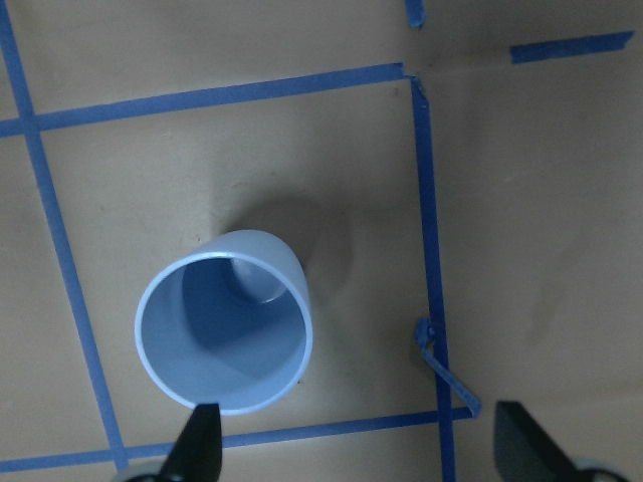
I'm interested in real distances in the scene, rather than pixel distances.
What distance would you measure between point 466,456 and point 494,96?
0.255 meters

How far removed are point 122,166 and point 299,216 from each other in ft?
0.377

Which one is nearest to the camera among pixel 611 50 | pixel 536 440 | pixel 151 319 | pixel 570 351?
pixel 536 440

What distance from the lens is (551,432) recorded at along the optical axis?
33.9cm

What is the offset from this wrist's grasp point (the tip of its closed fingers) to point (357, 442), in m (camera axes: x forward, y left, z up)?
(0.180, -0.011, -0.090)

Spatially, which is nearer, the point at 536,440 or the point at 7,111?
the point at 536,440

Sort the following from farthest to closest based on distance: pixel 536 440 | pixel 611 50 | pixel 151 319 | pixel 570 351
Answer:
pixel 570 351
pixel 611 50
pixel 151 319
pixel 536 440

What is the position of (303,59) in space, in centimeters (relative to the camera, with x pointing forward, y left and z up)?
(27.5, 1.3, 10.7)

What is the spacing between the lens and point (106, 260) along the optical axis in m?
0.305

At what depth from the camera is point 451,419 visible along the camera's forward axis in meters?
0.336

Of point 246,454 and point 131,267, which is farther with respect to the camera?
point 246,454

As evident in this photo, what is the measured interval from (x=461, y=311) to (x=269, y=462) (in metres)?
0.180

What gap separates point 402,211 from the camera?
298 mm

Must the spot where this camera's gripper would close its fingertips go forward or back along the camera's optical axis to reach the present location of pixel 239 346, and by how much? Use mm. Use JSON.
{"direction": "forward", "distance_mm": 109}

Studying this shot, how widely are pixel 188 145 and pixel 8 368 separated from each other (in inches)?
8.10

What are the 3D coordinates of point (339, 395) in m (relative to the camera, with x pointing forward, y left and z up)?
(0.331, -0.009, -0.110)

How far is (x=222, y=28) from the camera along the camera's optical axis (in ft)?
0.887

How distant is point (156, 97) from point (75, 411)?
0.752 feet

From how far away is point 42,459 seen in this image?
1.125 ft

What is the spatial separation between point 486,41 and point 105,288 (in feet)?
0.939

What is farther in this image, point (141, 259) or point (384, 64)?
point (141, 259)

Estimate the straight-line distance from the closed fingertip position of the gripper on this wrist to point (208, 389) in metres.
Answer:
0.102

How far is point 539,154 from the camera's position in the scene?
11.36 inches

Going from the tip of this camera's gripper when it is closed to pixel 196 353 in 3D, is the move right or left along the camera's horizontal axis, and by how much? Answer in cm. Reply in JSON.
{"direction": "left", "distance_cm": 8.1}

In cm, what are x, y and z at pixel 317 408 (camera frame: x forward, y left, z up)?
(33.4, 0.6, -12.1)

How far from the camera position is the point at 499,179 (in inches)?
11.51

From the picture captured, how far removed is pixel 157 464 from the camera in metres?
0.344
